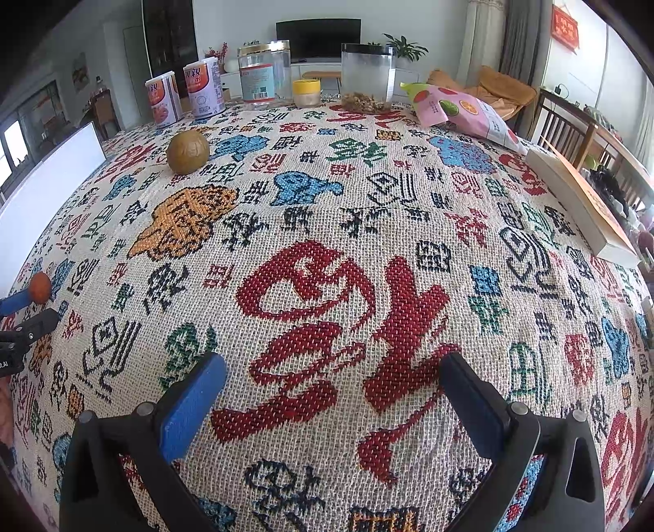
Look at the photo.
Operator: Tell me the distance from the viewpoint to point [334, 202].
Robot: 0.18 metres
Operator: distance camera the pink snack bag seen at [462, 113]
Robot: 0.26 metres
Operator: the depth at the round olive-brown fruit seen at [188, 152]?
Robot: 0.20 metres
Operator: Estimate how far from the lens point [232, 75] is.
Robot: 1.89 metres
Operator: is point [509, 205] closer than 0.11 metres to the camera
(Y/N)
Robot: N
Operator: Which has the larger depth value, point [120, 270] or point [269, 438]?
Robot: point [120, 270]
Operator: What's the distance to point [436, 239] from the camera position?
Robot: 0.15 metres
Operator: How far from the camera would you say point [214, 142] is?
Robot: 0.26 metres
